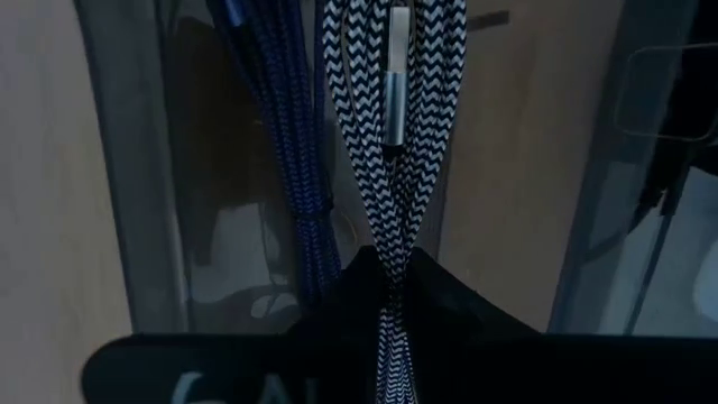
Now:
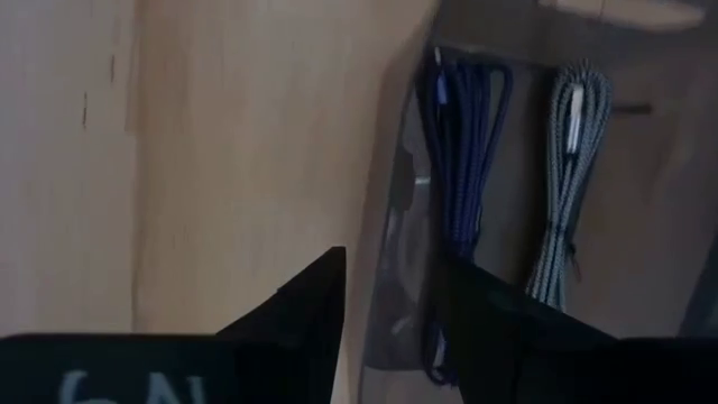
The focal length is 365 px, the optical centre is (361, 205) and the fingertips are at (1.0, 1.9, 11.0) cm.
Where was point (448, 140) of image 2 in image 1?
[259, 75]
